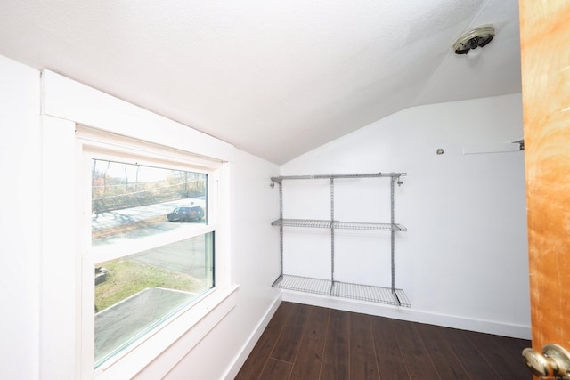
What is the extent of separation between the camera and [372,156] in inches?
84.5

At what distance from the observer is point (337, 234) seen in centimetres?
225

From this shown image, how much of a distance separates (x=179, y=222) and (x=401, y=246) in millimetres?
2145

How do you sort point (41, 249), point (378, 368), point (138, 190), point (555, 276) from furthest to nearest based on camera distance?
1. point (378, 368)
2. point (138, 190)
3. point (41, 249)
4. point (555, 276)

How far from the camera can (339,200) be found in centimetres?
225

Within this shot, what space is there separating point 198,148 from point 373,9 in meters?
0.99

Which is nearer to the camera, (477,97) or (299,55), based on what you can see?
(299,55)

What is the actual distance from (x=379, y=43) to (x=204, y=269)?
165 cm

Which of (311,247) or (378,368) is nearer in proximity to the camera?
(378,368)

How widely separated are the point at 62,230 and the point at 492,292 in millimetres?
3086

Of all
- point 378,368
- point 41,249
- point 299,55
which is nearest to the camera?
point 41,249

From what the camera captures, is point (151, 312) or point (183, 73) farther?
point (151, 312)

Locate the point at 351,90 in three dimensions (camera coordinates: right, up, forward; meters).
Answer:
(0.42, 0.63, 1.21)

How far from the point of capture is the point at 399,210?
6.75 feet

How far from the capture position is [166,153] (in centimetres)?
97

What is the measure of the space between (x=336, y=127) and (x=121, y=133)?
1.66 m

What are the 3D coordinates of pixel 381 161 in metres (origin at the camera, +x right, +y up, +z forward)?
(1.08, 0.32, 2.12)

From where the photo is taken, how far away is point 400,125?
207 cm

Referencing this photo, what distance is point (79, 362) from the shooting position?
673 millimetres

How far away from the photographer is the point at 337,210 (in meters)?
2.25

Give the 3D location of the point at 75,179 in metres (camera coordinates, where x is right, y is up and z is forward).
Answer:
(-0.71, 0.04, 0.64)

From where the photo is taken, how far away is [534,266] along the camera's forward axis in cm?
49

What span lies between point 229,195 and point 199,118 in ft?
2.00
